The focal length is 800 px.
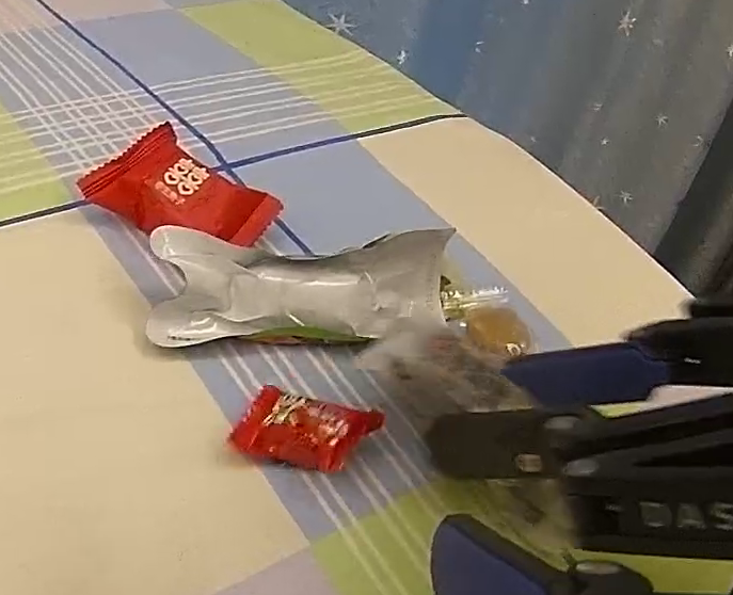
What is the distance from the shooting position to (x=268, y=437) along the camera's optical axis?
9.26 inches

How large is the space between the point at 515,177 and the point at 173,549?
0.28 metres

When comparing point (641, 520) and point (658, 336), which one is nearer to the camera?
point (641, 520)

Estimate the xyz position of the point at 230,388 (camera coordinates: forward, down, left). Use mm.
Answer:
(257, 30, 44)

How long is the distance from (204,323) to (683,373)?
0.16 metres

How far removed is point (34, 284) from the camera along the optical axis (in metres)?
0.27

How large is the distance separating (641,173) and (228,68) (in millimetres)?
826

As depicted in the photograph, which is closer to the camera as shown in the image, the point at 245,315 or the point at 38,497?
the point at 38,497

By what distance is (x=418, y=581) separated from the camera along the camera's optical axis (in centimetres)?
22.1

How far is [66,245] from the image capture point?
11.29 inches

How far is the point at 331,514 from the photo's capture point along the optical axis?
23.1cm

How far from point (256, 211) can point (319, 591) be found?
0.15 metres

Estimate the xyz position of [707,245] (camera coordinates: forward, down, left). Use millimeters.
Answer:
(1297, -91, -600)

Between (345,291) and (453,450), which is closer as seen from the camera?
(453,450)

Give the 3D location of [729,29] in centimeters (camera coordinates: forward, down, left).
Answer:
(94.8, -35.0, -50.1)

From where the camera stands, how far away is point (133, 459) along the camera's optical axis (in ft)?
0.74

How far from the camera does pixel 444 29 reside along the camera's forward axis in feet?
3.10

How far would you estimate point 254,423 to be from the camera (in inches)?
9.28

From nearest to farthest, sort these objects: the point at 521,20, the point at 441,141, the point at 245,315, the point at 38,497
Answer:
the point at 38,497 → the point at 245,315 → the point at 441,141 → the point at 521,20

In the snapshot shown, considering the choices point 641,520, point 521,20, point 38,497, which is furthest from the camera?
point 521,20

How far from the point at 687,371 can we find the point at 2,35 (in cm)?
39.0

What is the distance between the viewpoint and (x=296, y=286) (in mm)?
270

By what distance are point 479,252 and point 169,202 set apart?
0.459 feet
